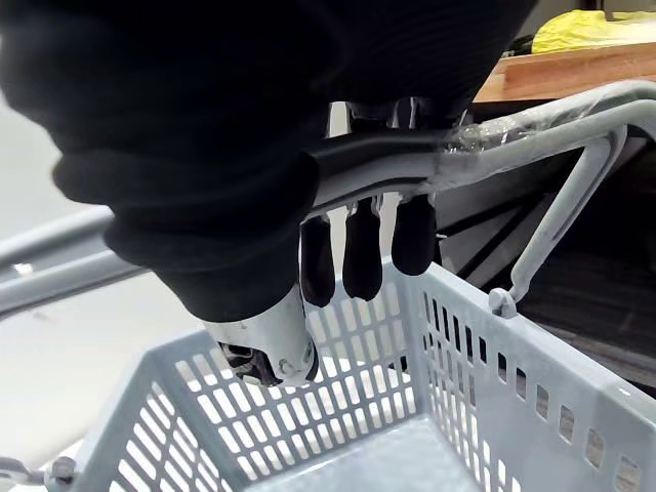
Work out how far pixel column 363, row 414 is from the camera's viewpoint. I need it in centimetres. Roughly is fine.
Somewhere near 34 centimetres.

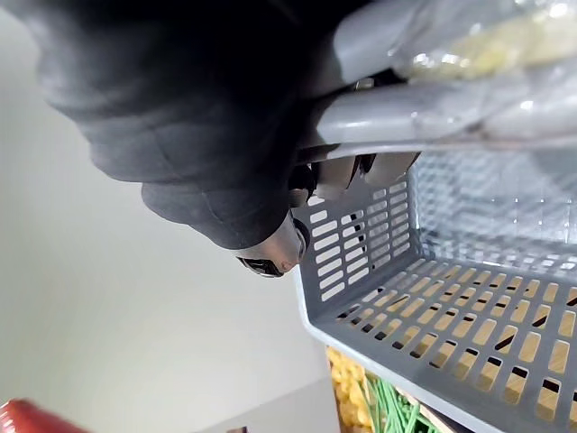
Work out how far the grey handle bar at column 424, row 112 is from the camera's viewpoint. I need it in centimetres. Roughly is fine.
Somewhere near 6 centimetres.

